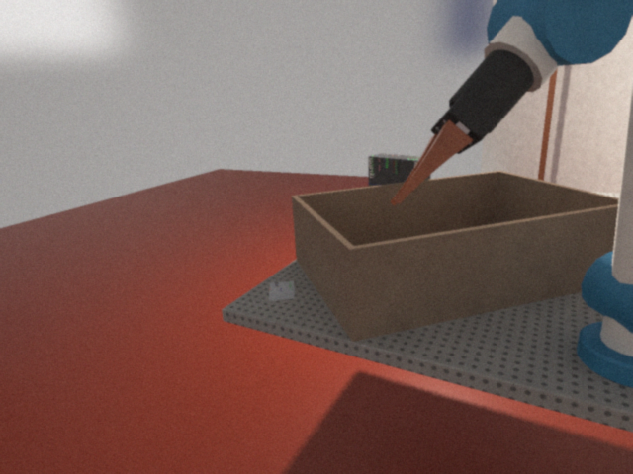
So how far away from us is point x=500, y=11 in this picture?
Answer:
49.8cm.
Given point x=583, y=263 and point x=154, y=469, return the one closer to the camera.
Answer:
Point x=583, y=263.
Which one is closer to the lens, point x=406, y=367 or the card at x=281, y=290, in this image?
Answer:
Point x=406, y=367.
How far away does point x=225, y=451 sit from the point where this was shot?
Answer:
146.4cm.
